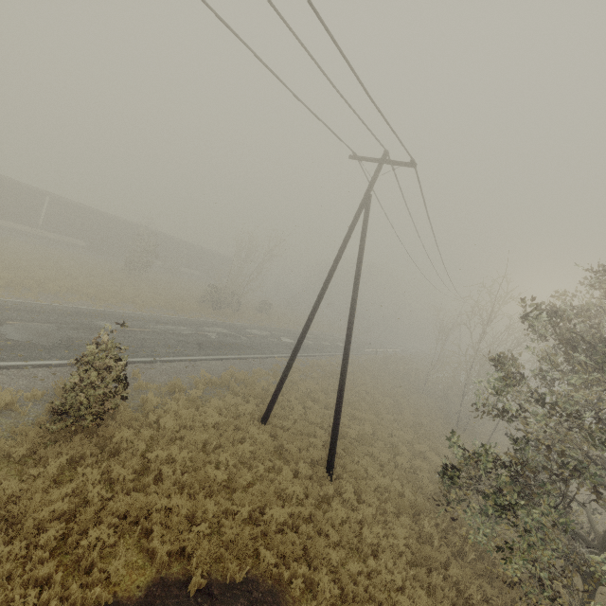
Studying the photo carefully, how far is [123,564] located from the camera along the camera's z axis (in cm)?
623

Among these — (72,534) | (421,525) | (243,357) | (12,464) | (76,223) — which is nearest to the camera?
(72,534)

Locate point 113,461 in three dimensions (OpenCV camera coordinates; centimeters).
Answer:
(-520, 435, 830)

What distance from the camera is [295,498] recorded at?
9.92m

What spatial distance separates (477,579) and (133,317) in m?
20.9

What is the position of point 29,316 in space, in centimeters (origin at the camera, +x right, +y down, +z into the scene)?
(-1297, 65, 1438)

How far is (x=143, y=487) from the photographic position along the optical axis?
26.5 ft

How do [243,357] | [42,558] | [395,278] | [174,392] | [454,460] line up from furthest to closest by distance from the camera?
[395,278] → [243,357] → [454,460] → [174,392] → [42,558]

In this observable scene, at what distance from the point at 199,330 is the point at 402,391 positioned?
19168 millimetres

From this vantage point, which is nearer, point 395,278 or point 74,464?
point 74,464

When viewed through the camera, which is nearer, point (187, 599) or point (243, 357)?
point (187, 599)

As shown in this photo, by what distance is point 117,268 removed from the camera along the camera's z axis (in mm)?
34031

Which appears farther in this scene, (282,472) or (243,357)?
(243,357)

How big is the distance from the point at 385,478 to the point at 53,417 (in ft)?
39.2

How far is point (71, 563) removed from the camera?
584cm

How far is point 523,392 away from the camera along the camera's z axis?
8844 millimetres

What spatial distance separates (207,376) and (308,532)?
8.30 m

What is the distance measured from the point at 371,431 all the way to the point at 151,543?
12.1m

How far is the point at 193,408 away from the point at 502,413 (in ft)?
34.3

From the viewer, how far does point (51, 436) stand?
838 cm

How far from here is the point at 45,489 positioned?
275 inches

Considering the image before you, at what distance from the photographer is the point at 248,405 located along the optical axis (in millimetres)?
14062
